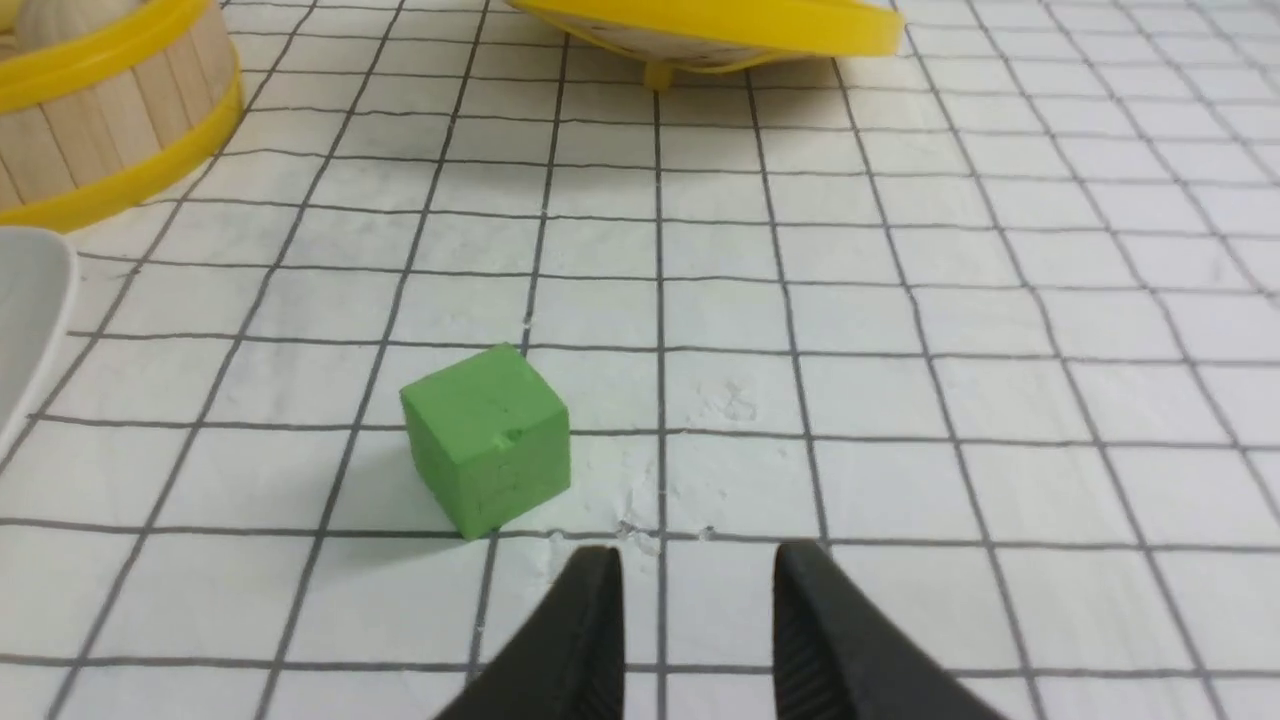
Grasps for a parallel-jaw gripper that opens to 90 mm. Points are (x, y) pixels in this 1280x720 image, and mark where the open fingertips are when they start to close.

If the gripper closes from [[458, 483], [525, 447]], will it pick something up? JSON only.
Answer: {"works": false, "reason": "too_narrow"}

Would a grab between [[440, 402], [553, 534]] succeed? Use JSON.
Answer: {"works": true}

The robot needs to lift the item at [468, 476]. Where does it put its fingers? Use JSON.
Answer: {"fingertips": [[400, 509], [575, 424]]}

